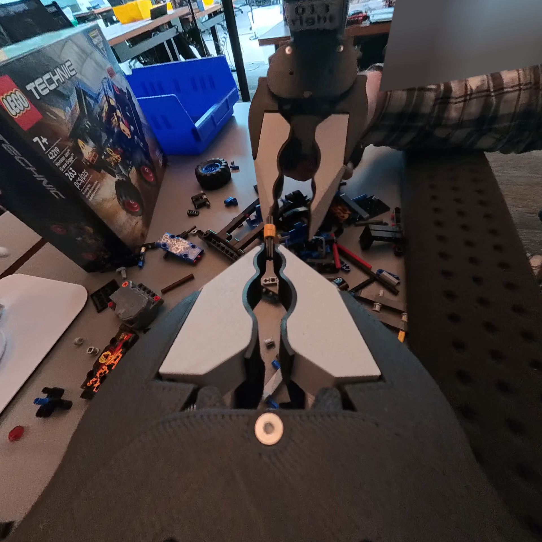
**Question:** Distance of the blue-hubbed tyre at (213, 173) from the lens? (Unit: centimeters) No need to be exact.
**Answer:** 35cm.

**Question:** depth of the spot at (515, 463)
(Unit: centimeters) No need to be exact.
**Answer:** 13cm.

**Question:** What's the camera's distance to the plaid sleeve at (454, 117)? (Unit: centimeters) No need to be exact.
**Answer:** 27cm.

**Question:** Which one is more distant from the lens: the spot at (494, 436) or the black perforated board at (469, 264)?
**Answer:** The black perforated board at (469, 264).

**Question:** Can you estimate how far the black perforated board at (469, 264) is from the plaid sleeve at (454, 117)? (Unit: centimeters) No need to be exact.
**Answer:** 19cm.

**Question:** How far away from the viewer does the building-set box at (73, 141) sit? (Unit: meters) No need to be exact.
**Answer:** 0.22m.

